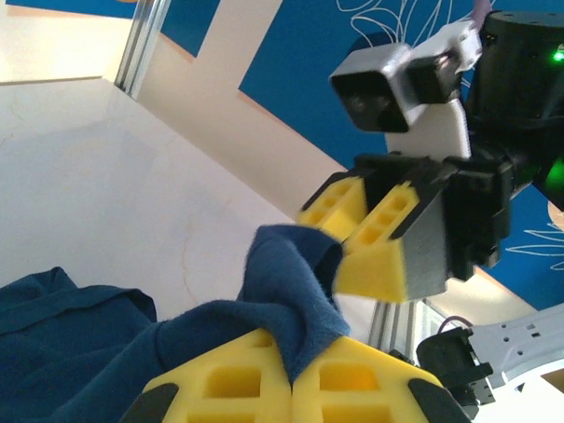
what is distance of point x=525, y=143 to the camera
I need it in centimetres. 24.1 centimetres
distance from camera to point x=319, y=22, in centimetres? 64.5 centimetres
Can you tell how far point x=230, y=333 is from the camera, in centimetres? 9.8 centimetres
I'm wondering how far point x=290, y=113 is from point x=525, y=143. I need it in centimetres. 52.6 centimetres
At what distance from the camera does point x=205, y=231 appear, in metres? 0.572 metres
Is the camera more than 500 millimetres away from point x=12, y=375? no
